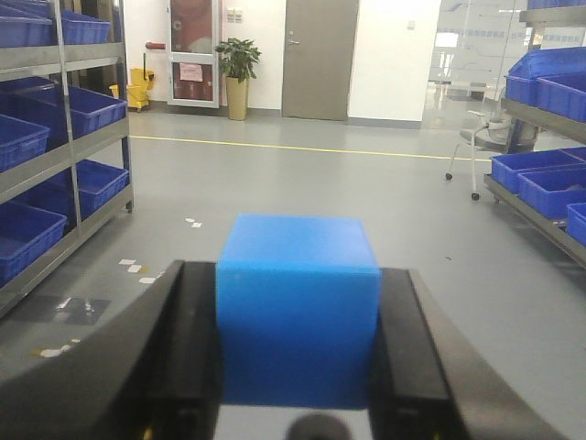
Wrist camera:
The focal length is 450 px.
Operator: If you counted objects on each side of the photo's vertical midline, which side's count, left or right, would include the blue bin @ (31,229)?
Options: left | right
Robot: left
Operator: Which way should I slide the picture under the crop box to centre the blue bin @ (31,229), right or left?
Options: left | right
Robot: right
